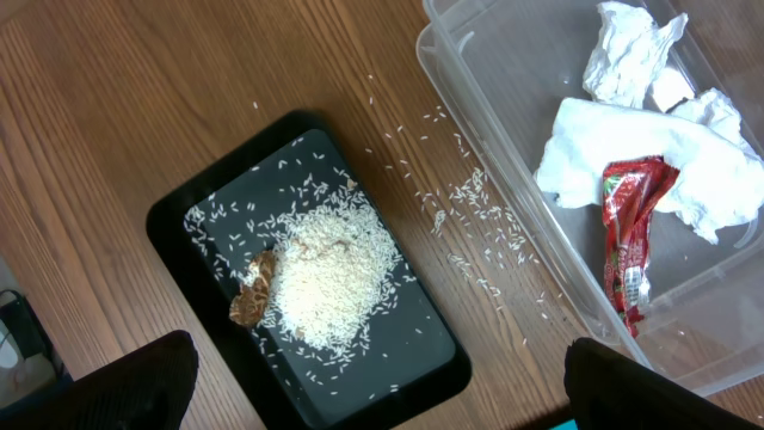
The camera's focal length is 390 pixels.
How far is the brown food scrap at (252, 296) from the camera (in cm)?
34.4
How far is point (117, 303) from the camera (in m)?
0.39
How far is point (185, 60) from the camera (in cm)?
36.1
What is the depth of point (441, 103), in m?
0.34
